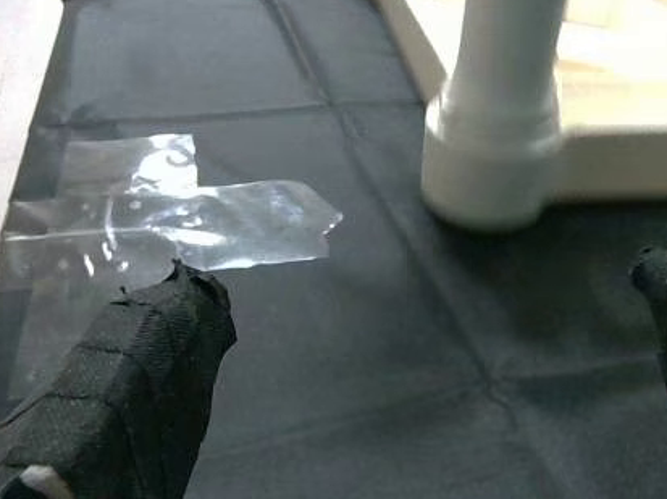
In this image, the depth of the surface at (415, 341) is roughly 21 centimetres.
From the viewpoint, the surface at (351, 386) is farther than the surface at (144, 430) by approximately 12 centimetres.
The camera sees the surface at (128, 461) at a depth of 7 centimetres.
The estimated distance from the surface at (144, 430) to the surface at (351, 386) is 13 centimetres.
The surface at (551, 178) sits 26 centimetres from the camera.
